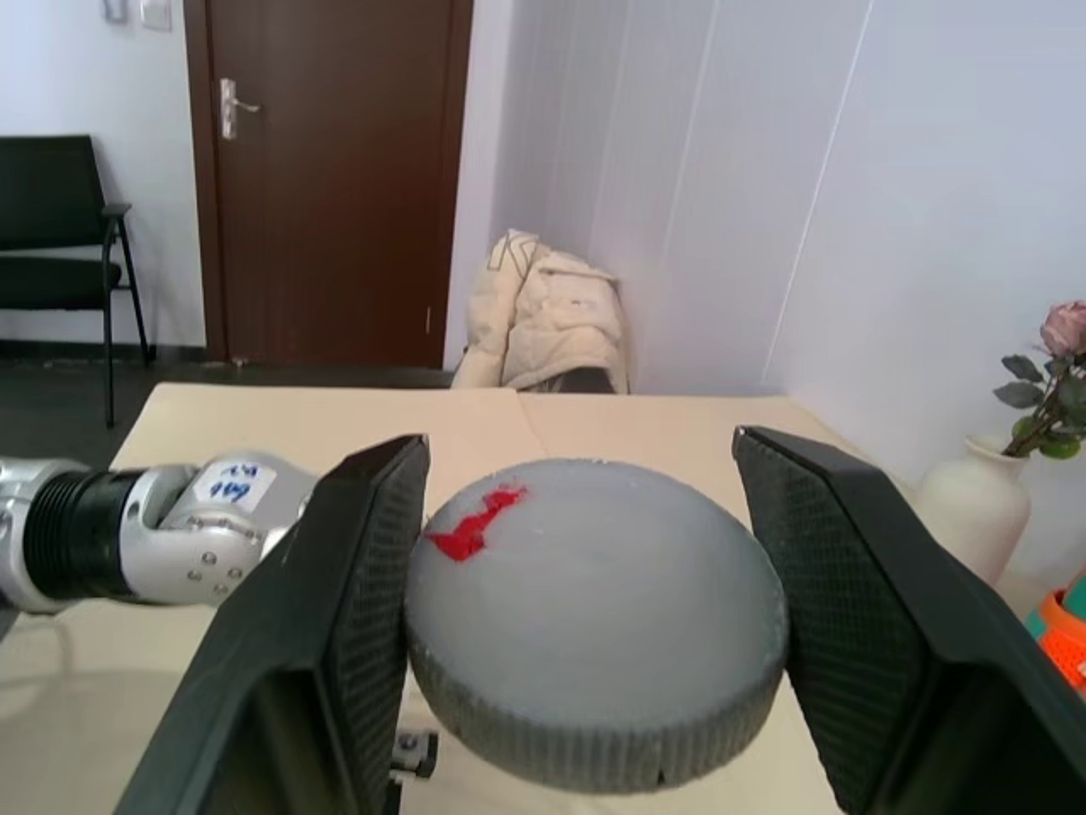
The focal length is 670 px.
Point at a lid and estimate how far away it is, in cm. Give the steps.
Position in the image: (594, 620)
Edges: (408, 626), (788, 626)
Span in pixels = 788 − 408 = 380 px
True span ≈ 4.5 cm
Distance from the camera = focal length × true span ÷ span in pixels = 670 × 4.5 ÷ 380 = 7.9 cm
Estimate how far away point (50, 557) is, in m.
0.294
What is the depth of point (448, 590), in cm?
8.3
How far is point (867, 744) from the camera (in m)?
0.064
